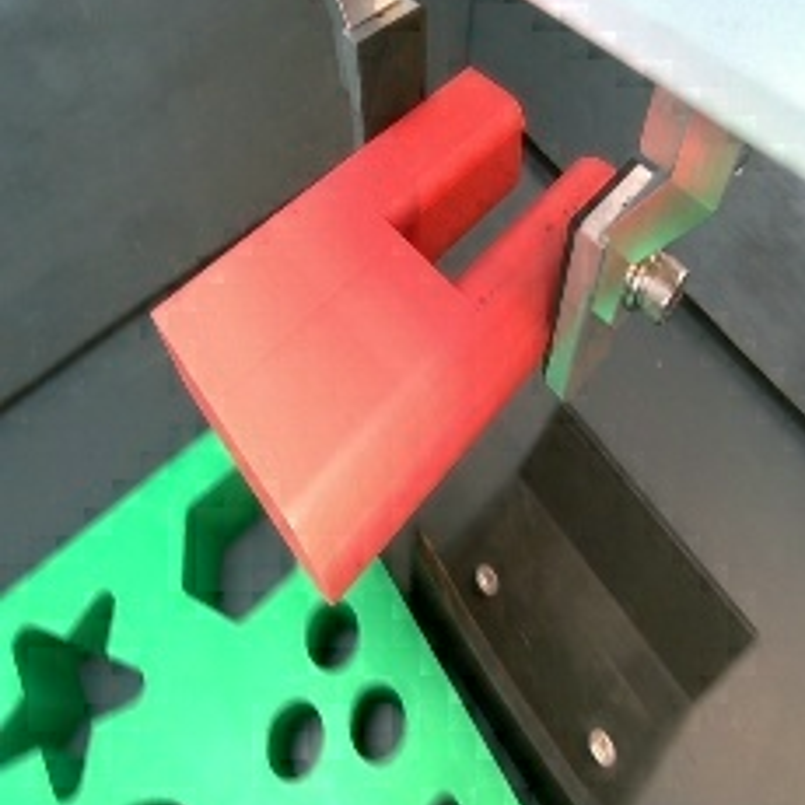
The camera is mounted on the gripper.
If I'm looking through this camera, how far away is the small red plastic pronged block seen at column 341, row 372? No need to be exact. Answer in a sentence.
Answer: Relative to the camera, the small red plastic pronged block seen at column 341, row 372 sits at a depth of 12 centimeters.
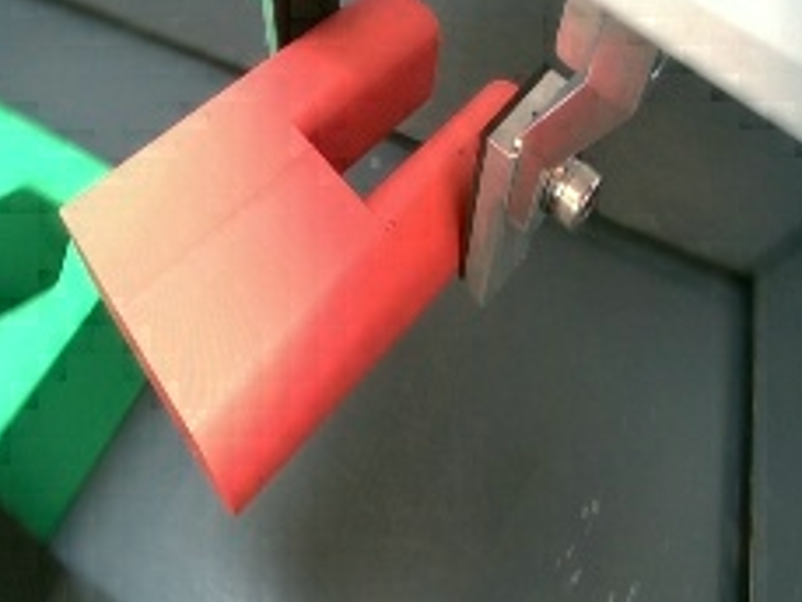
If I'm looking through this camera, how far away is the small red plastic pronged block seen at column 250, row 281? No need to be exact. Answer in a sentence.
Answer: Relative to the camera, the small red plastic pronged block seen at column 250, row 281 sits at a depth of 12 centimeters.
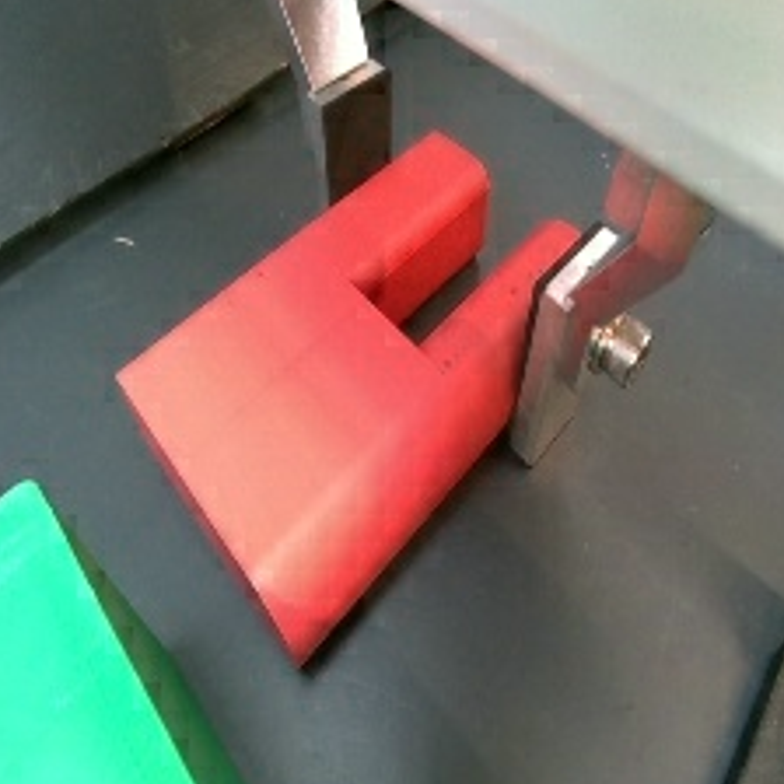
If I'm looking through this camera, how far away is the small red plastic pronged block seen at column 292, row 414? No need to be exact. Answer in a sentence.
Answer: Relative to the camera, the small red plastic pronged block seen at column 292, row 414 sits at a depth of 11 centimeters.
